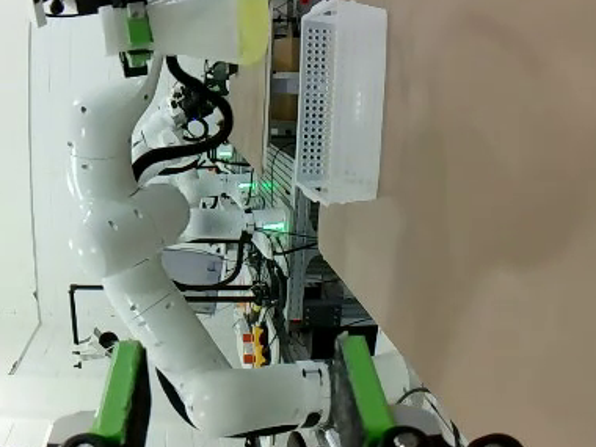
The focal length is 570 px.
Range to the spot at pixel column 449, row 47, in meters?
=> 0.582 m
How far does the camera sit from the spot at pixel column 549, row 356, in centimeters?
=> 41.6 cm
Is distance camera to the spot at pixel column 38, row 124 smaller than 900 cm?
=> yes
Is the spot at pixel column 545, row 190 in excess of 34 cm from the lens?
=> yes
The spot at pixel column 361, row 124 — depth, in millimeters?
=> 780 mm
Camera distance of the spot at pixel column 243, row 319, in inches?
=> 101.9 in
